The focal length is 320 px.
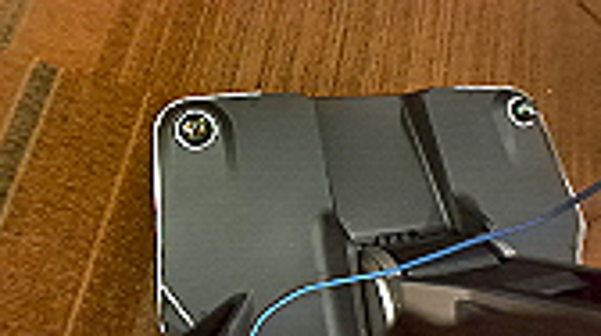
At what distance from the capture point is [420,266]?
346mm

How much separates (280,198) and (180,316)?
0.605 feet

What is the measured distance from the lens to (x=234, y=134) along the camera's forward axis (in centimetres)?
44.3

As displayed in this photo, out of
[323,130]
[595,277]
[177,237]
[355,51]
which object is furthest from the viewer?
[355,51]

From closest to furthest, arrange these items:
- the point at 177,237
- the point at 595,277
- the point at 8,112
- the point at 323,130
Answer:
the point at 595,277
the point at 177,237
the point at 323,130
the point at 8,112

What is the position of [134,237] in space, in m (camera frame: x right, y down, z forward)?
(-0.329, 0.138, 0.643)

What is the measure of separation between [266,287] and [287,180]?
0.139 m

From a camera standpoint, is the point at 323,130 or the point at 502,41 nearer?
the point at 323,130

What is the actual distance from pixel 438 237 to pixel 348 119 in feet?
0.710

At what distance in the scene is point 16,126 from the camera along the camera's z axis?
25.05 inches

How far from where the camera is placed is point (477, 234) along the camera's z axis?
46.4 cm

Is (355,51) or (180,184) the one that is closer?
(180,184)

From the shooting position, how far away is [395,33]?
34.69 inches

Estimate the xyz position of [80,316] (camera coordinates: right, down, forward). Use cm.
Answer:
(-41.7, 28.2, 61.4)

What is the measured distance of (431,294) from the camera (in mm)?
311

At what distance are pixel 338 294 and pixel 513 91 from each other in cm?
47.3

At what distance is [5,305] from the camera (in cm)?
58.3

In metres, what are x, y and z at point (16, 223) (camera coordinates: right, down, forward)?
(-0.538, 0.105, 0.613)

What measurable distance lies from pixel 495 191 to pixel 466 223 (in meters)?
0.079

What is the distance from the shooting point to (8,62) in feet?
2.135

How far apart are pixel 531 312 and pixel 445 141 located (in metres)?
0.332

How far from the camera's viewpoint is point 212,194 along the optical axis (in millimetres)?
423

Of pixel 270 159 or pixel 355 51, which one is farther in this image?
pixel 355 51
